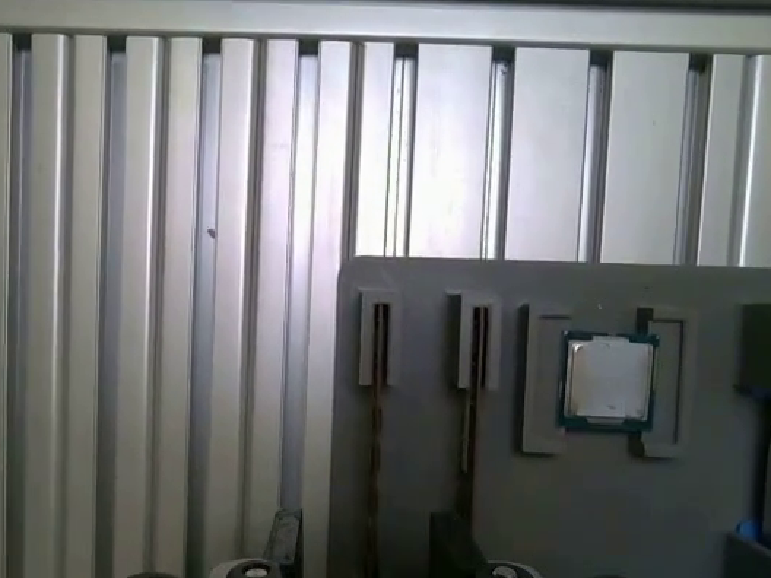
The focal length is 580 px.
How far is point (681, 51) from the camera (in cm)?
22.7
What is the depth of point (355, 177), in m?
0.232
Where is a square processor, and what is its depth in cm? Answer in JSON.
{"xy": [606, 391], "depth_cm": 21.5}
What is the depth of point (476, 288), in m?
0.225
